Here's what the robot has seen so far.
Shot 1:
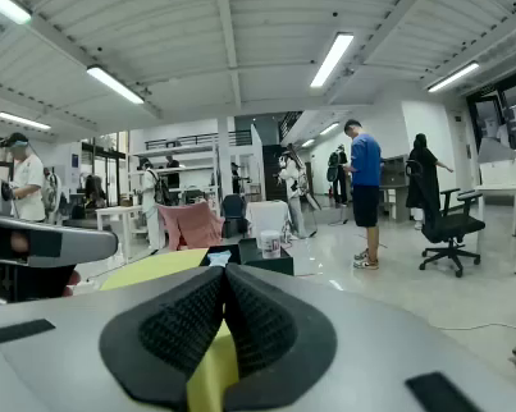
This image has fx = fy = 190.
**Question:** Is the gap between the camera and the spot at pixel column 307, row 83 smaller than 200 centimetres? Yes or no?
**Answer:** No

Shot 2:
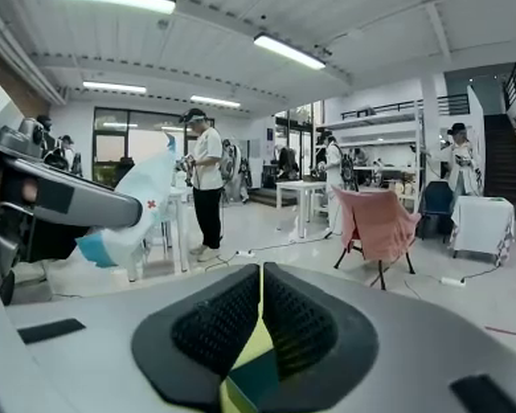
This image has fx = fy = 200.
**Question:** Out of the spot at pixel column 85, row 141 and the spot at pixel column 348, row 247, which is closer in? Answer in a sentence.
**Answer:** I'd say the spot at pixel column 348, row 247.

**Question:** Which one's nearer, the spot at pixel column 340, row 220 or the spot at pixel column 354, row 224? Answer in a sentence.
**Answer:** The spot at pixel column 354, row 224 is nearer.

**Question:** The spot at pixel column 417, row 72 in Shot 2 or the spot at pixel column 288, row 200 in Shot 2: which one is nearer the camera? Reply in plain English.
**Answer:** The spot at pixel column 417, row 72 in Shot 2, I think.

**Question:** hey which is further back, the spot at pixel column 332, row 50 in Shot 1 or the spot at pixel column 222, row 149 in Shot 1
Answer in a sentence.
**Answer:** The spot at pixel column 222, row 149 in Shot 1 is farther.

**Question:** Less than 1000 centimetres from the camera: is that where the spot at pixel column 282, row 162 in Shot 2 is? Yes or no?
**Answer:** Yes

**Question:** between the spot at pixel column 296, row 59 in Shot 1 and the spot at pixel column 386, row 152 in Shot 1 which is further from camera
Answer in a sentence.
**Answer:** The spot at pixel column 386, row 152 in Shot 1 is farther.

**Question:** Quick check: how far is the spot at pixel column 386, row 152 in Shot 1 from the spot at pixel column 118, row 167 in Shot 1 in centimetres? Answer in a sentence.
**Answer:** It comes to 722 centimetres.

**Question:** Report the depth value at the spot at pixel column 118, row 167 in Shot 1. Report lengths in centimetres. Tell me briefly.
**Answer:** Approximately 470 centimetres.

